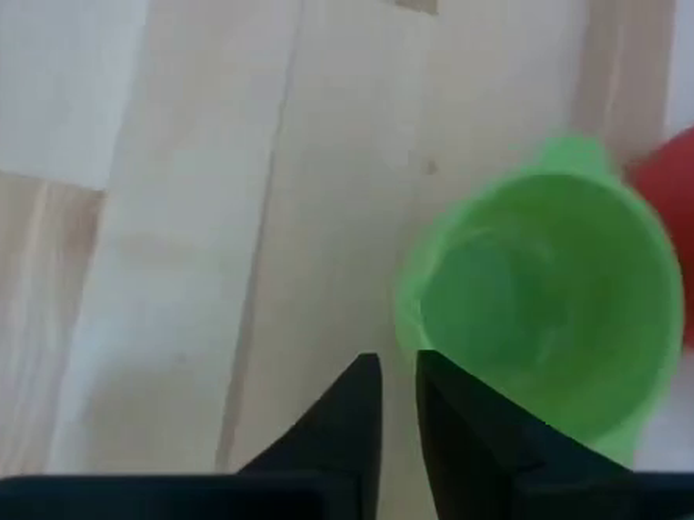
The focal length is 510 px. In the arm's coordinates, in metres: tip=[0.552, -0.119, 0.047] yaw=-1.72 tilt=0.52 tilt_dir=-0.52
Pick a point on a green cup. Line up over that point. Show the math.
Green cup: pixel (538, 294)
Spot straight below the gripper: (357, 369)
Gap right in the image ~ 0.054 m
Gap up in the image ~ 0.022 m
Image right, in the arm's axes = (cos(yaw), sin(yaw)) = (cos(-1.72), sin(-1.72)) = (-0.149, -0.989)
Image up, in the arm's axes = (-sin(yaw), cos(yaw)) = (0.989, -0.149)
Move = gap right * image right + gap up * image up = 0.054 * (-0.149, -0.989) + 0.022 * (0.989, -0.149) = (0.014, -0.057) m
Target = tip + move = (0.552, -0.119) + (0.014, -0.057) = (0.566, -0.176) m
Distance to move = sqrt(0.014**2 + (-0.057)**2) = 0.059 m
Already lined up (within 0.02 m)? 0.059 >= 0.02, so no
